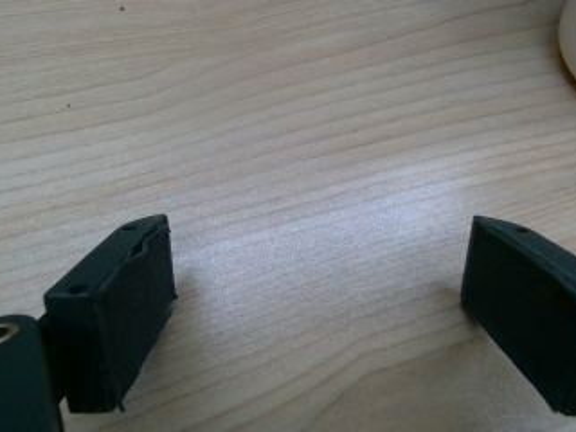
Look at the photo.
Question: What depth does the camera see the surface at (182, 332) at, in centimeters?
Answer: roughly 9.8 centimeters

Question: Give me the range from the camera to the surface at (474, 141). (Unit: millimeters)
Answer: roughly 130 millimeters

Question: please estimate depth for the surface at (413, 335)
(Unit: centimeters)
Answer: roughly 9.9 centimeters

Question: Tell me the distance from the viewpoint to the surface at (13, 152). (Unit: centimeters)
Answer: roughly 12.4 centimeters

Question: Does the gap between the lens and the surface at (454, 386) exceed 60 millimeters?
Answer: yes

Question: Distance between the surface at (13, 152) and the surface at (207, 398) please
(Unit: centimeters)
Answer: roughly 10.1 centimeters

